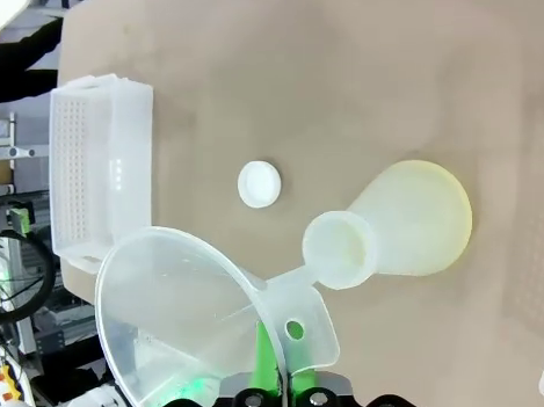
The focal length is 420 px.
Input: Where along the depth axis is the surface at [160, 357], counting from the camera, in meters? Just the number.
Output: 0.173
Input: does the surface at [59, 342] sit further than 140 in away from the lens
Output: no
